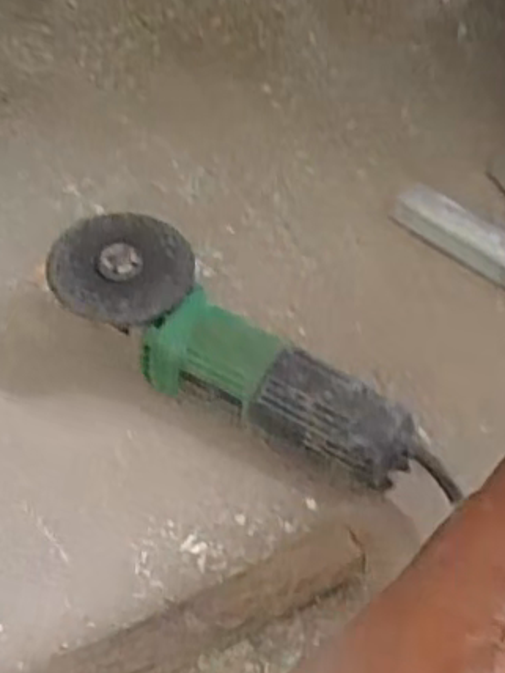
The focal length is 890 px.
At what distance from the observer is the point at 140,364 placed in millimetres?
617

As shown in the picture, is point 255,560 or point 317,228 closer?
point 255,560

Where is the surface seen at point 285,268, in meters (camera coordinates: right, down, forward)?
(0.026, -0.054, 0.726)

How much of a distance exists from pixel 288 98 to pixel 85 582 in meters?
0.524

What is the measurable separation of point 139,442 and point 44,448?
6.5cm

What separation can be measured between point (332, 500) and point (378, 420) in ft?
0.211

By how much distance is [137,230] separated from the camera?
60.7 cm

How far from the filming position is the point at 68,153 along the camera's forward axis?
783 mm

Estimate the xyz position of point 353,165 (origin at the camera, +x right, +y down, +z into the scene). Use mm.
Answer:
(90, -153, 823)

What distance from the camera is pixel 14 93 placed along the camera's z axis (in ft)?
2.787

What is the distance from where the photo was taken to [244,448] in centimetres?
59.4

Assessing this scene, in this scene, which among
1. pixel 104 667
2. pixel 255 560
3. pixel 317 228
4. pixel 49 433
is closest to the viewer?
pixel 104 667

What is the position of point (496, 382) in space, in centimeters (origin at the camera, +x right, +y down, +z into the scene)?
(17.5, 3.5, 65.0)

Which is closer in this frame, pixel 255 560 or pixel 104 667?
pixel 104 667

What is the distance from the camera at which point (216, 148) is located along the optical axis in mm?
803

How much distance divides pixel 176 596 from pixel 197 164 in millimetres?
405

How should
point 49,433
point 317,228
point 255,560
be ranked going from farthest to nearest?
point 317,228 → point 49,433 → point 255,560

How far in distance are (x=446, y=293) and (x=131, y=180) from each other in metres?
0.278

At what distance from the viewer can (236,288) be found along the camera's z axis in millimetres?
706

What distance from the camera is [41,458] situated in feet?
1.938

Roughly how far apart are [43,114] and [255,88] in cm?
20.3

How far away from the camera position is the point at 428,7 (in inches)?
36.87
